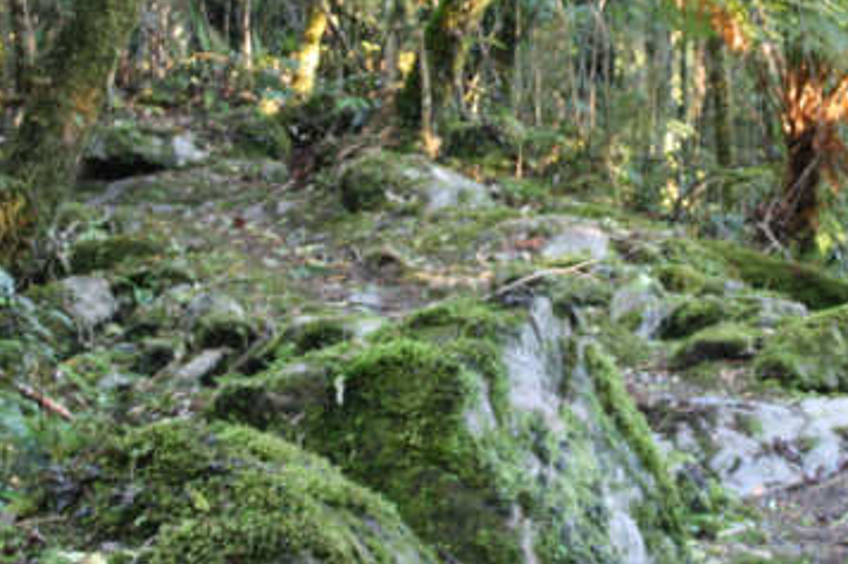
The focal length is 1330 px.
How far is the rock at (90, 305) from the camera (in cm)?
627.0
